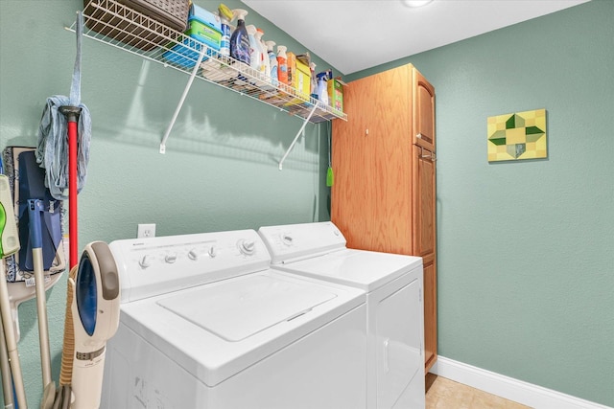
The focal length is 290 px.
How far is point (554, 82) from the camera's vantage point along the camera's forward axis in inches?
76.9

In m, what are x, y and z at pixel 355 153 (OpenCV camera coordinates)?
(0.38, -0.40, 2.29)

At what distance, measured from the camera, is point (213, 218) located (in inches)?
65.2

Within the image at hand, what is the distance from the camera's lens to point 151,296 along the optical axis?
109 cm

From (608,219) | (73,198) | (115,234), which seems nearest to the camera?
(73,198)

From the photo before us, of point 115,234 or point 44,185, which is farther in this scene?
point 115,234

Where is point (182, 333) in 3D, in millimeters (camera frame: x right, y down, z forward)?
(-341, 356, 804)

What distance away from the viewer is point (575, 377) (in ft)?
6.04

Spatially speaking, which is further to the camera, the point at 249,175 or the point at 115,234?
the point at 249,175

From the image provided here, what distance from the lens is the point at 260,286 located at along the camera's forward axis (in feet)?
4.07

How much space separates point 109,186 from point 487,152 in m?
2.39

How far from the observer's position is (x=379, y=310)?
130 centimetres

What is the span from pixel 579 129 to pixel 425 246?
120 centimetres

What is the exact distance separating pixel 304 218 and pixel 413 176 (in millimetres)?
864

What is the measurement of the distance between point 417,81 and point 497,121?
2.14ft

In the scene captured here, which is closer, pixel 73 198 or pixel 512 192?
pixel 73 198

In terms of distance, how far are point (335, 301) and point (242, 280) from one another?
488 mm

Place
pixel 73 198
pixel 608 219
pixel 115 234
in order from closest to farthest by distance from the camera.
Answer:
pixel 73 198
pixel 115 234
pixel 608 219

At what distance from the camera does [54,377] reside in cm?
113

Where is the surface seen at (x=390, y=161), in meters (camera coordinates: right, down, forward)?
(0.60, -0.31, 2.09)

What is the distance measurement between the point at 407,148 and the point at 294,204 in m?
0.89

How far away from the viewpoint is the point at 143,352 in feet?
2.83

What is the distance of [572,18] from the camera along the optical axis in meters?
1.90
